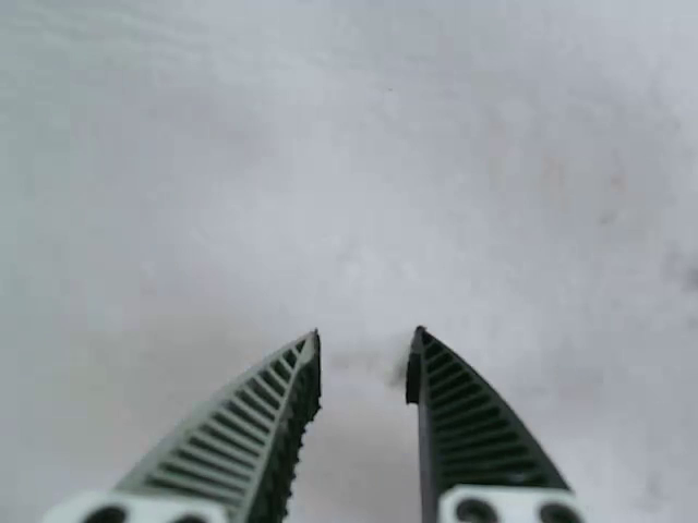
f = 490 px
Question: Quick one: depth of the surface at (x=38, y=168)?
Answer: I'd estimate 8.3 inches.

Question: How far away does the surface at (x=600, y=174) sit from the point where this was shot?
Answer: Approximately 7.5 inches.

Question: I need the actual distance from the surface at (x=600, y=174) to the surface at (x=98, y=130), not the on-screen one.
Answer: 7.9 inches or so.

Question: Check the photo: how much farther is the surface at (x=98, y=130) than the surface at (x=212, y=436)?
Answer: That's about 4.5 inches.

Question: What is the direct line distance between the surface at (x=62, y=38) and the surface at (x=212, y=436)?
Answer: My estimate is 7.3 inches.

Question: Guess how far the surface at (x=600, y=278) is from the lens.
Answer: Estimated at 7.8 inches.

